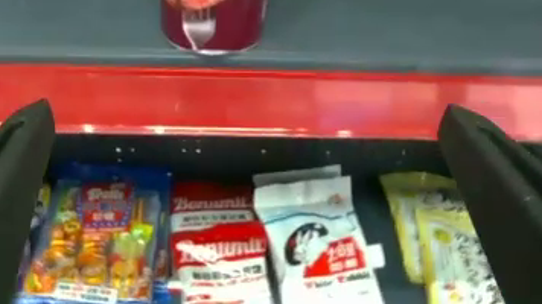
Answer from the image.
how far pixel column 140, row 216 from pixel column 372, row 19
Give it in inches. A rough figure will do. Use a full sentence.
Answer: Going straight from pixel column 140, row 216 to pixel column 372, row 19 covers 17 in.
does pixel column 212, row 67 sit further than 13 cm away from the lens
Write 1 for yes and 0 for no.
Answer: 1
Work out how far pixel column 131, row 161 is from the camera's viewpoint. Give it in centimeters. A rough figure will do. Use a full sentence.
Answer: The range from the camera to pixel column 131, row 161 is 74 cm.
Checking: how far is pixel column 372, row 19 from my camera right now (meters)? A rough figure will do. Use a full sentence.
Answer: From the viewpoint of this photo, pixel column 372, row 19 is 0.34 m away.
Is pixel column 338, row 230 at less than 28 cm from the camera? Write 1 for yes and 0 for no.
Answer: 0
